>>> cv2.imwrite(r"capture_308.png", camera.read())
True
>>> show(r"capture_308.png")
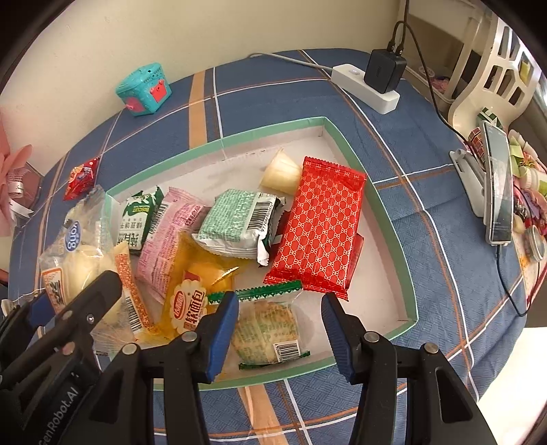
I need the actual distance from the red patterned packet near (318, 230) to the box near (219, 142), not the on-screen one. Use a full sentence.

The real-world distance between the red patterned packet near (318, 230) and the box near (219, 142) is approximately 0.146 meters.

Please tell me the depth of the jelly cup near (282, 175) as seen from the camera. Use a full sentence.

The jelly cup near (282, 175) sits 0.179 meters from the camera.

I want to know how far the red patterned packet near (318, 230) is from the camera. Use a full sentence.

The red patterned packet near (318, 230) appears at a camera distance of 0.154 meters.

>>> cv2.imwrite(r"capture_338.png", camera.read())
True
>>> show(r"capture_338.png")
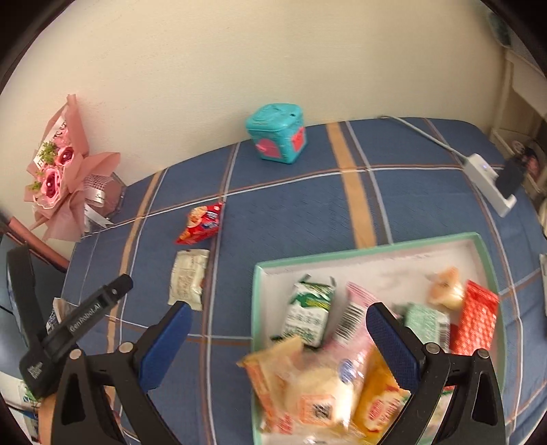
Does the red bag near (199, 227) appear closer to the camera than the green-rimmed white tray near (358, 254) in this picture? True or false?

false

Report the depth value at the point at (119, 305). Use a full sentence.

In this image, the depth of the point at (119, 305) is roughly 0.301 meters.

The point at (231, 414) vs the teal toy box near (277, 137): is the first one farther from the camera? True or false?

false

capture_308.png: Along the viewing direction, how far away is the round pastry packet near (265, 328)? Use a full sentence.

Seen from the camera, the round pastry packet near (265, 328) lies at a depth of 0.144 meters.

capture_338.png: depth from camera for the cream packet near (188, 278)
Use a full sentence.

The cream packet near (188, 278) lies at roughly 0.269 meters from the camera.

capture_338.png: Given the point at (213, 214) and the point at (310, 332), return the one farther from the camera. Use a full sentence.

Between the point at (213, 214) and the point at (310, 332), the object deeper in the scene is the point at (213, 214).

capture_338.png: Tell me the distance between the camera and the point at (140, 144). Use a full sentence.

The camera depth at the point at (140, 144) is 0.396 meters.

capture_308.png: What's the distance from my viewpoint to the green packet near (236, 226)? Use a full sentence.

Along the camera's viewing axis, the green packet near (236, 226) is 0.151 meters out.

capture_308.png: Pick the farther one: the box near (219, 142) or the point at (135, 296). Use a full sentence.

Looking at the box near (219, 142) and the point at (135, 296), the one further back is the box near (219, 142).

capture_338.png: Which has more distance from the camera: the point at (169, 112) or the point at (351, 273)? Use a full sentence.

Of the point at (351, 273) and the point at (169, 112), the one with the larger depth is the point at (169, 112).

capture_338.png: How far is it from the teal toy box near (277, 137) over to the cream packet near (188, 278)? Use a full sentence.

A string stretched from the teal toy box near (277, 137) to the cream packet near (188, 278) would measure 0.245 meters.

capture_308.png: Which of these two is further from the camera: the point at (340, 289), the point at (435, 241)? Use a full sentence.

Out of the point at (340, 289) and the point at (435, 241), the one further from the camera is the point at (435, 241).

